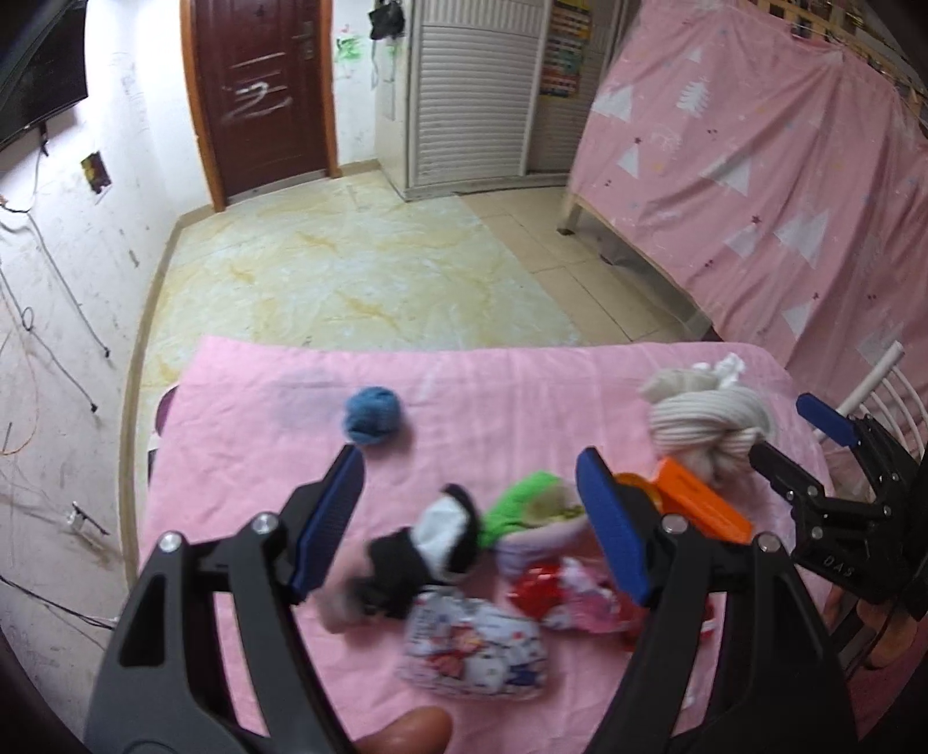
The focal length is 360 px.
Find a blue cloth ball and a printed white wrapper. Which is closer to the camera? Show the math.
Blue cloth ball: at (374, 415), depth ~ 19.6 cm
Printed white wrapper: at (476, 649), depth ~ 11.4 cm
Comparison: 11.4 < 19.6
Closer: printed white wrapper
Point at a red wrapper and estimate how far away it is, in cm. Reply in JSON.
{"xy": [545, 591], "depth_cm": 13.5}
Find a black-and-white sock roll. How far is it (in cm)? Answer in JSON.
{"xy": [429, 546], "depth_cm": 14.3}
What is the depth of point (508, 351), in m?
0.270
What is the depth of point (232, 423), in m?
0.202
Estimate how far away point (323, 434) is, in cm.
20.7
